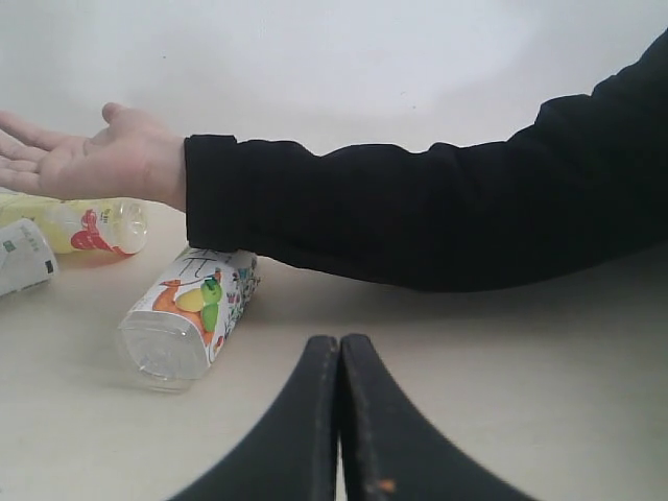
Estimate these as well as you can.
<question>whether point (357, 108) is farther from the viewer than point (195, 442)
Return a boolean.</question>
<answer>true</answer>
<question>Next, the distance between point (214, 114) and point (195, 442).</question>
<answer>About 17 in.</answer>
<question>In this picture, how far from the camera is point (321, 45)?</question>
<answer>It's about 24 in away.</answer>
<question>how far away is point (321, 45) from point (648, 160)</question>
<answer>Straight line: 15 in.</answer>
